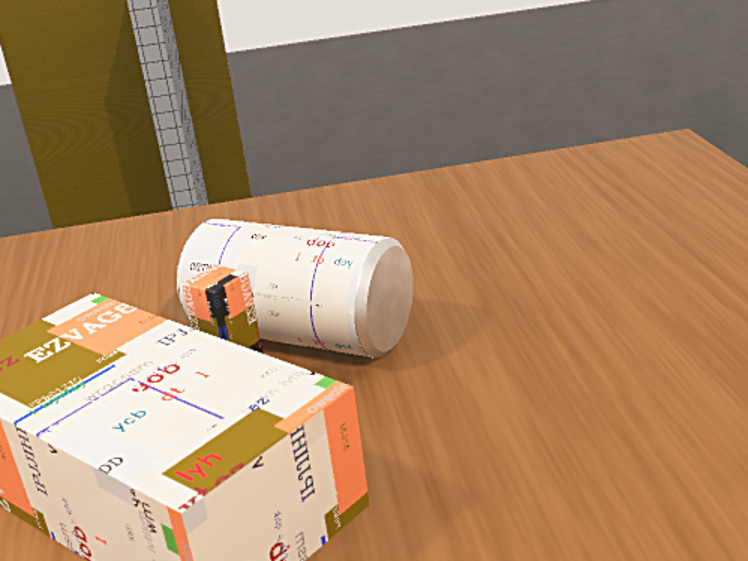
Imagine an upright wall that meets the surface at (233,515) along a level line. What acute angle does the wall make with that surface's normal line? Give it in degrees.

90

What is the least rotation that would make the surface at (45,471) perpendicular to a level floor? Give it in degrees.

0

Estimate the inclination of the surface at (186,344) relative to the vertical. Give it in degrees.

90

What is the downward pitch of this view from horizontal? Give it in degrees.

26

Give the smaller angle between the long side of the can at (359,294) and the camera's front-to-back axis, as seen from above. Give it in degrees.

61

